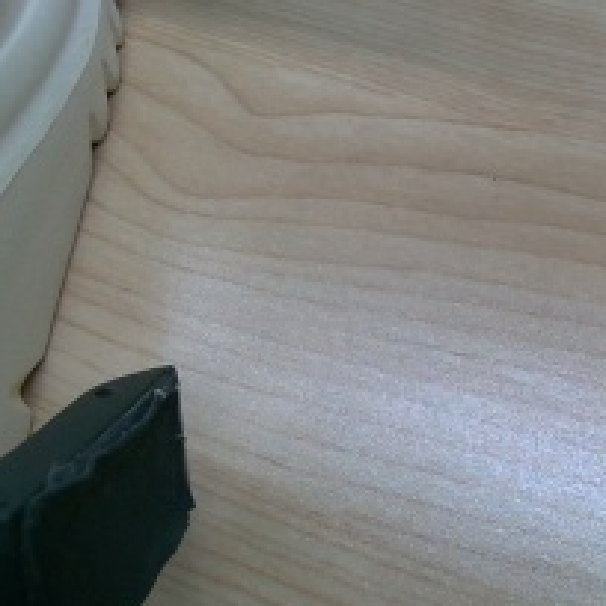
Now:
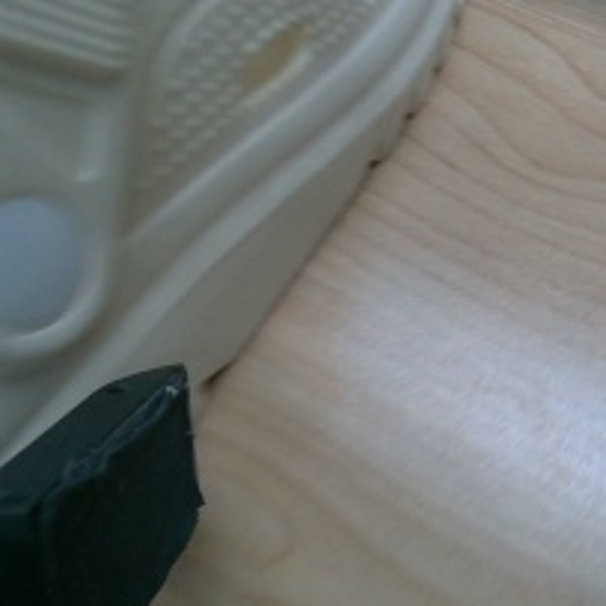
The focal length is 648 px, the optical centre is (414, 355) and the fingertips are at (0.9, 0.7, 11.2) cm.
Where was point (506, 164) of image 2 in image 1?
[152, 196]
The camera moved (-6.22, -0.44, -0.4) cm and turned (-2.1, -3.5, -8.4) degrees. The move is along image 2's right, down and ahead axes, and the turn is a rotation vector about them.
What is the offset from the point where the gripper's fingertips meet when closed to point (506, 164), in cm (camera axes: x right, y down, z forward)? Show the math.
Match in image 1: (152, 196)
Lens distortion: small
Without the rotation = (152, 196) rotated by (2.1, 3.5, 8.4) degrees = (222, 141)
Parallax in x = 222 - 506 = -284 px
Pixels from centre = 222 - 414 = -192 px
Depth = (focal length * move right - pixels from centre * move ahead) / parallax = (648 * (-6.22) - (-192) * (-0.4)) / (-284) = (-4030.56 - 76.8) / (-284) = -4107.36 / (-284) = 14.5 cm
Right of the camera = (x - centre x) * depth / focal length = (506 - 414) * 14.5 / 648 = 2.1 cm
Down from the camera = (y - centre y) * depth / focal length = (164 - 355) * 14.5 / 648 = -4.3 cm
Offset = (right, down, depth) - fingertips = (2.1, -4.3, 14.5) - (0.9, 0.7, 11.2) = (1.2, -5.0, 3.3) cm
Is that point where the fingertips would close? no
